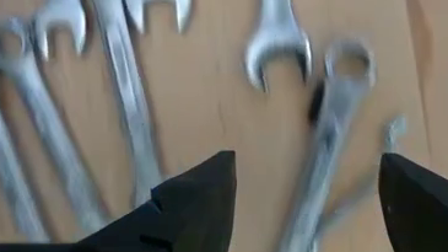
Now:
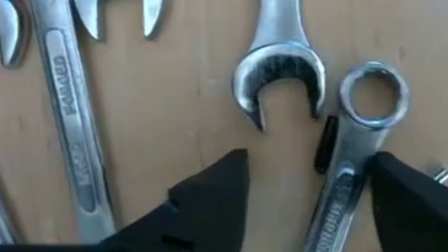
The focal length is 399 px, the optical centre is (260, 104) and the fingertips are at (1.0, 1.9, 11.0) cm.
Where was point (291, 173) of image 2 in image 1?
[289, 126]
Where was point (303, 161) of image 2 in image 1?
[298, 117]
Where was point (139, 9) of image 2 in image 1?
[173, 8]
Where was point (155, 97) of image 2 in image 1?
[186, 73]
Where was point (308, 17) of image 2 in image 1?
[298, 9]
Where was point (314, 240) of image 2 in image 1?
[307, 180]
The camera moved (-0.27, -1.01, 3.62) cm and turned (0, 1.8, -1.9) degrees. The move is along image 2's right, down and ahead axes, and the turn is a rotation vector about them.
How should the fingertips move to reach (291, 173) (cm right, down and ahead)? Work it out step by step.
In image 1: (289, 126)
Lens distortion: small
With the camera's turn undone = (289, 126) rotated by (0, -1.8, 1.9) degrees = (276, 127)
Parallax in y = 127 - 173 = -46 px
Pixels from centre = 127 - 104 = 23 px
Depth = (focal length · move down - pixels from centre · move ahead) / parallax = (399 · (-1.01) - 23 · 3.62) / (-46) = (-402.99 - 83.26) / (-46) = -486.25 / (-46) = 10.6 cm
Right of the camera = (x - centre x) · depth / focal length = (291 - 260) · 10.6 / 399 = 0.8 cm
Down from the camera = (y - centre y) · depth / focal length = (173 - 104) · 10.6 / 399 = 1.8 cm
Offset = (right, down, depth) - fingertips = (0.8, 1.8, 10.6) - (1.0, 1.9, 11.0) = (-0.2, -0.1, -0.4) cm
Would the fingertips close on that exact spot? yes
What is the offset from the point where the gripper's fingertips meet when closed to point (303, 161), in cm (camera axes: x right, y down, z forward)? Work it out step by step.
In image 1: (298, 117)
Lens distortion: small
With the camera's turn undone = (298, 117) rotated by (0, -1.8, 1.9) degrees = (285, 118)
Parallax in y = 118 - 161 = -43 px
Pixels from centre = 118 - 104 = 14 px
Depth = (focal length · move down - pixels from centre · move ahead) / parallax = (399 · (-1.01) - 14 · 3.62) / (-43) = (-402.99 - 50.68) / (-43) = -453.67 / (-43) = 10.6 cm
Right of the camera = (x - centre x) · depth / focal length = (303 - 260) · 10.6 / 399 = 1.1 cm
Down from the camera = (y - centre y) · depth / focal length = (161 - 104) · 10.6 / 399 = 1.5 cm
Offset = (right, down, depth) - fingertips = (1.1, 1.5, 10.6) - (1.0, 1.9, 11.0) = (0.1, -0.4, -0.4) cm
Would the fingertips close on that exact spot? yes
